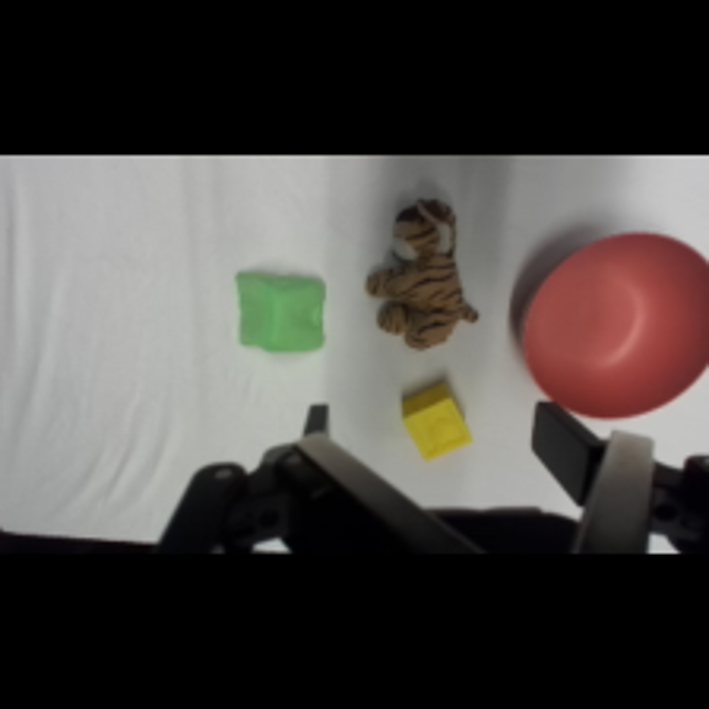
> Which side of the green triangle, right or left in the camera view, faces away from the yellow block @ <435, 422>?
left
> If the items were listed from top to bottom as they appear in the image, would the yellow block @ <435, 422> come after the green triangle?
yes
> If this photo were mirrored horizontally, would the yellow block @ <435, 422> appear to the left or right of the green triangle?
left
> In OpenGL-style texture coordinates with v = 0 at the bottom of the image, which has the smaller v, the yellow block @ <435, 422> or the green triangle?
the yellow block
